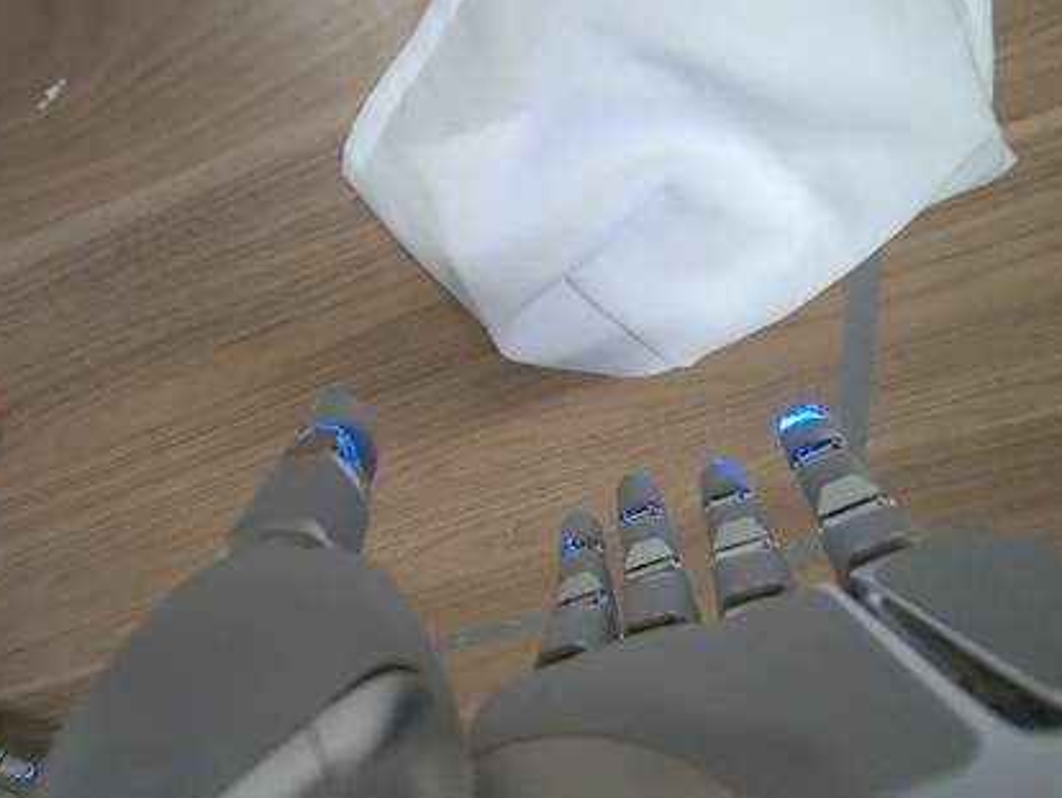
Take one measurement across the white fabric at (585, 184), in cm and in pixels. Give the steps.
Physical span ≈ 28.6 cm
Endpoints: (355, 184), (976, 184)
Span in the image = 976 - 355 = 621 px
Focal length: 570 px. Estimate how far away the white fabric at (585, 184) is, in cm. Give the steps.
Distance = focal length × physical span / span in the image = 570 × 28.6 / 621 = 26.3 cm
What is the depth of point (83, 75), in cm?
25.7
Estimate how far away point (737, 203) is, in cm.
25.4
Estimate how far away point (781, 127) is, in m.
0.234
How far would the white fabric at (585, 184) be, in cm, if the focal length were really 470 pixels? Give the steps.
Distance = focal length × physical span / span in the image = 470 × 28.6 / 621 = 21.6 cm
